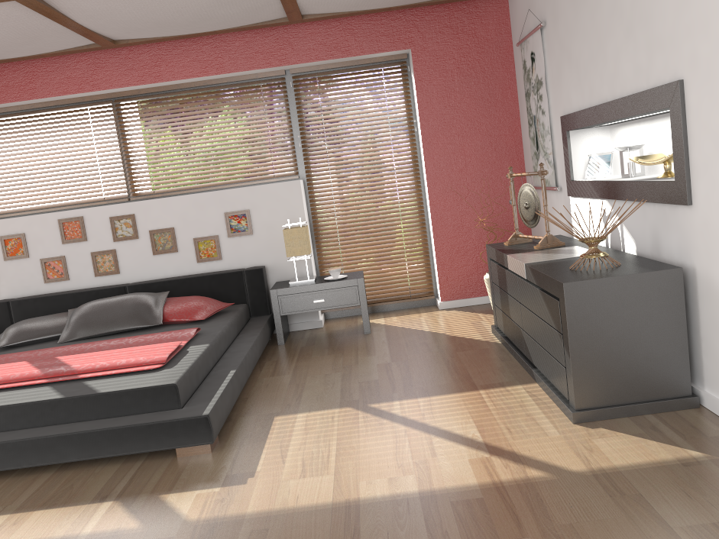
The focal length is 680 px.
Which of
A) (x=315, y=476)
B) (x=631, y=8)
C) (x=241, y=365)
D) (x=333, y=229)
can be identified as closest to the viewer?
(x=315, y=476)

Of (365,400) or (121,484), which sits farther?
(365,400)

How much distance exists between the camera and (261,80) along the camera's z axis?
5.53 metres

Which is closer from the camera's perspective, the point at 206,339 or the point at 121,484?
the point at 121,484

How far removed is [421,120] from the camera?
5.39 metres

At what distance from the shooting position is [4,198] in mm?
5640

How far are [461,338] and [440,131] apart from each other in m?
1.78

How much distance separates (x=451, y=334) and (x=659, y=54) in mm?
2367

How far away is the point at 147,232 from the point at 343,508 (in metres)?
3.59

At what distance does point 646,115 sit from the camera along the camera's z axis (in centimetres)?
346

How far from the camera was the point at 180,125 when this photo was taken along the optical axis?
5.62m

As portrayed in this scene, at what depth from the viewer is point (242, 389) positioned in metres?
4.04

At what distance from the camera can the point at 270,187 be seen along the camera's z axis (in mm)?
5353

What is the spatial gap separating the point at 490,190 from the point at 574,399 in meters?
2.83

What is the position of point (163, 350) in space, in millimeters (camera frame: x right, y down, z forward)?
(-1076, 443, 3733)

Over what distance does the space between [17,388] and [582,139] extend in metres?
3.55

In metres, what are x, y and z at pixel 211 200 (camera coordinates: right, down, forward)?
(-1.18, -0.55, 5.37)

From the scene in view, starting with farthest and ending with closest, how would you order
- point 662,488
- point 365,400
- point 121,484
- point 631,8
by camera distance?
1. point 365,400
2. point 631,8
3. point 121,484
4. point 662,488

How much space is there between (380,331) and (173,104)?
2.55m

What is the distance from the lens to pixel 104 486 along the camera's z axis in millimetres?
2883

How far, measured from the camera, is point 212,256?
542 cm

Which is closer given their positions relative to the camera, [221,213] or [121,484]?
[121,484]

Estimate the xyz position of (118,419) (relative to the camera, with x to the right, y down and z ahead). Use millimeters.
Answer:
(-1121, 699, 3163)
